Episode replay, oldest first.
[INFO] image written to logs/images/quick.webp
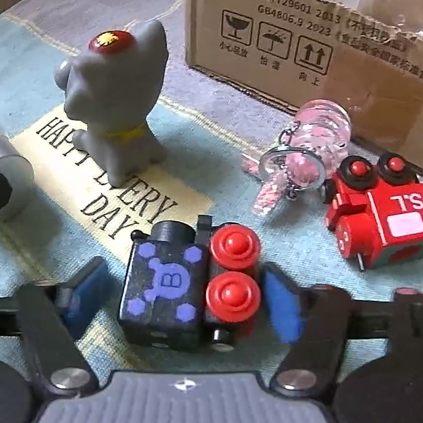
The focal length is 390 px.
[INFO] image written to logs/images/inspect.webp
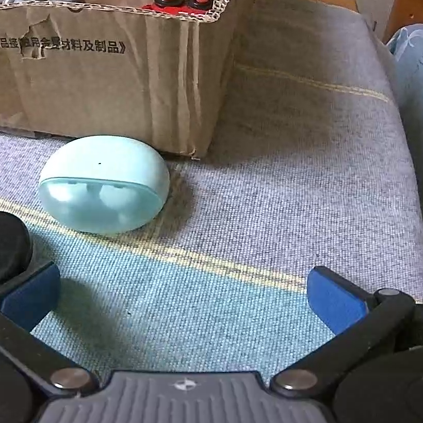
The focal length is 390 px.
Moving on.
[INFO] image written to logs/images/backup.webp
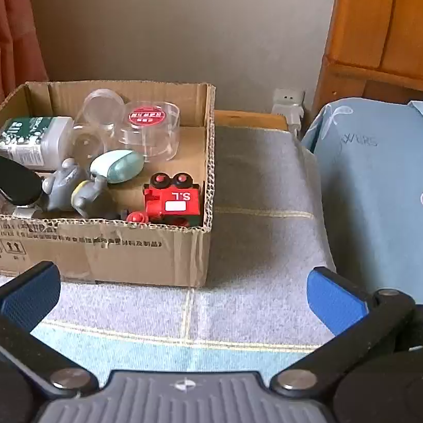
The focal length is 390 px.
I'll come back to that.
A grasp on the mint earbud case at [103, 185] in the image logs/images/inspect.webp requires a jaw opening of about 0.058m.
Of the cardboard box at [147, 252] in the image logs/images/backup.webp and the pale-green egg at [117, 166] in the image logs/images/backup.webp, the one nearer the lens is the cardboard box.
